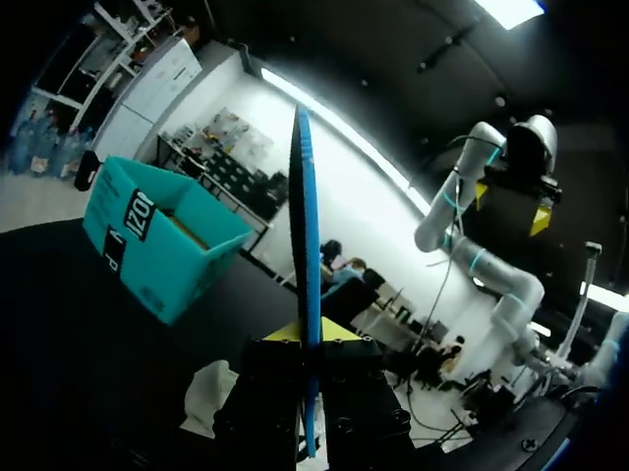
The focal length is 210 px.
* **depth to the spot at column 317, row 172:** 3.11 m
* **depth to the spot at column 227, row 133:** 2.86 m
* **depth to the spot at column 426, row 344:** 3.06 m
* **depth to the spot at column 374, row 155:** 2.81 m
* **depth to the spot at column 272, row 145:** 2.97 m
